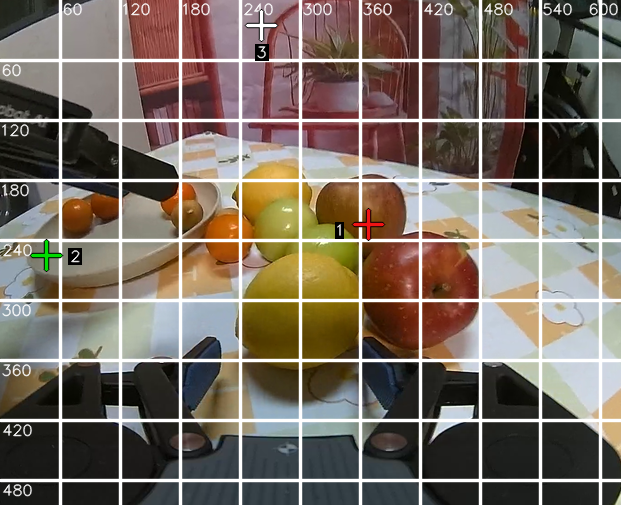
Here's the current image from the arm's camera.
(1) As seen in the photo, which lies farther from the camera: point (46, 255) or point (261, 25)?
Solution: point (261, 25)
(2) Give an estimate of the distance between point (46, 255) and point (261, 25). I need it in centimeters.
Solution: about 74.8 centimetres
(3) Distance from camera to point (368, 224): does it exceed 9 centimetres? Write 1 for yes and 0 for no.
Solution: 1
